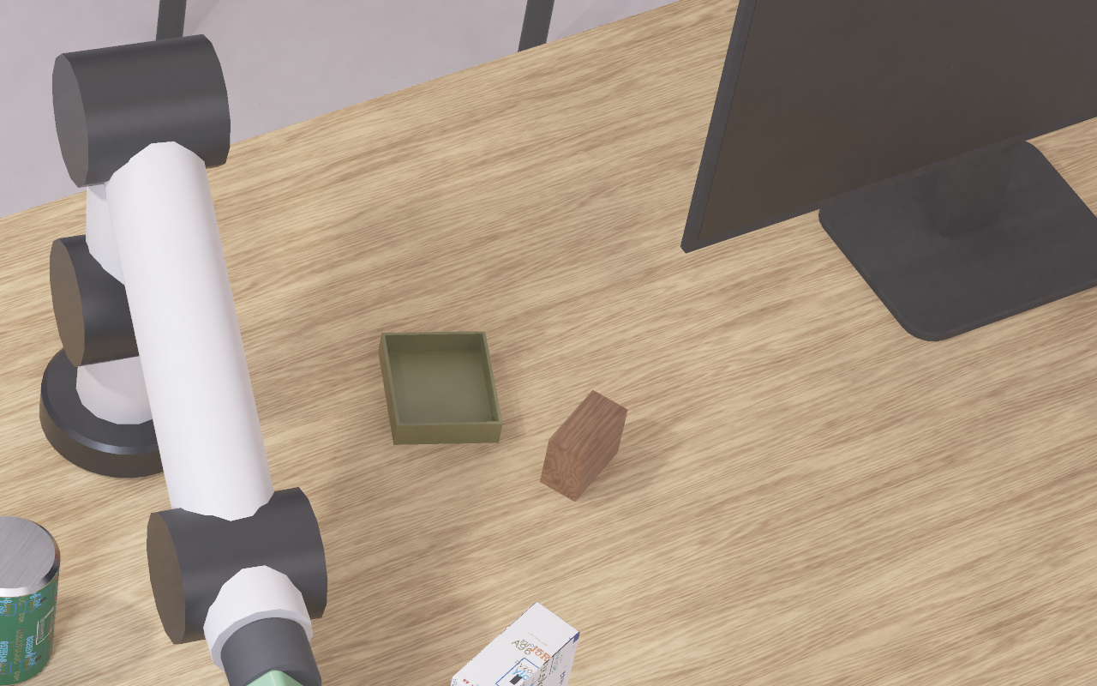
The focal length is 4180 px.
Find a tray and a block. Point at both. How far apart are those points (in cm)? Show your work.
Tray: at (440, 388), depth ≈ 325.1 cm
Block: at (584, 445), depth ≈ 316.8 cm
Gap in the image plane ≈ 11.9 cm
Depth gap = 325.1 - 316.8 = 8.3 cm
Distance = sqrt(gap in the image plane^2 + depth gap^2) = sqrt(11.9^2 + 8.3^2) = 14.5 cm
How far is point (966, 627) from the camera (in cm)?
316.7
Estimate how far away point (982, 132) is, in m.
3.33
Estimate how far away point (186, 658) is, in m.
3.04
